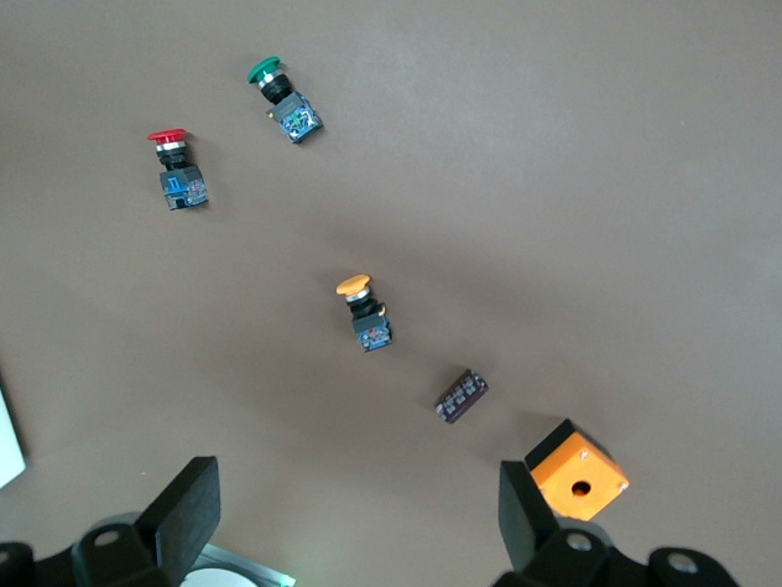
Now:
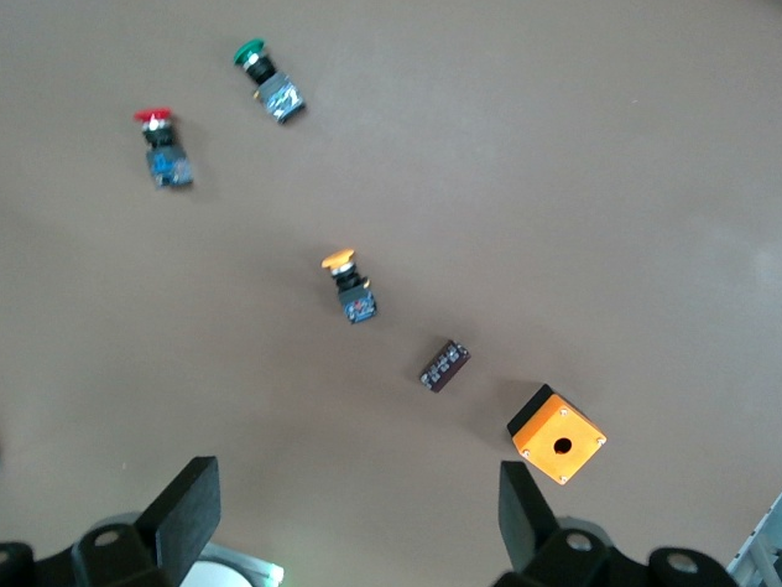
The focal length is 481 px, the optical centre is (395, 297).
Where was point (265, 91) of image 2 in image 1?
[280, 111]
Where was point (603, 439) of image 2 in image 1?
[625, 483]
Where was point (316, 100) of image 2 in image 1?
[334, 120]
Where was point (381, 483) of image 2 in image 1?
[393, 506]
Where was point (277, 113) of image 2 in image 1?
[292, 135]
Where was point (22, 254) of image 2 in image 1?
[45, 269]
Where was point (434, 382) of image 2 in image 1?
[449, 413]
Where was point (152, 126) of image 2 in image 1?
[166, 148]
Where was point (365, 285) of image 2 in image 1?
[381, 313]
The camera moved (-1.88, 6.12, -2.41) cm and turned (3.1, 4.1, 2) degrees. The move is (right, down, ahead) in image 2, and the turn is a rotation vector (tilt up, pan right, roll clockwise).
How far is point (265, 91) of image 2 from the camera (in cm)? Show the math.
Same point in image 1: (280, 111)
Lens distortion: small
Corrected for the turn = (280, 111) rotated by (-3.1, -4.1, -2) degrees = (239, 142)
Disparity in y = 142 - 91 = 51 px
Pixels from centre = 142 - 297 = -155 px
Depth = (focal length * move down - pixels from centre * move ahead) / disparity = (481 * 6.12 - (-155) * (-2.41)) / 51 = (2943.72 - 373.55) / 51 = 2570.17 / 51 = 50.4 cm
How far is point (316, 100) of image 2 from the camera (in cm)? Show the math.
Same point in image 1: (334, 120)
Lens distortion: small
Corrected for the turn = (334, 120) rotated by (-3.1, -4.1, -2) degrees = (294, 150)
Disparity in y = 150 - 100 = 50 px
Pixels from centre = 150 - 297 = -147 px
Depth = (focal length * move down - pixels from centre * move ahead) / disparity = (481 * 6.12 - (-147) * (-2.41)) / 50 = (2943.72 - 354.27) / 50 = 2589.45 / 50 = 51.8 cm
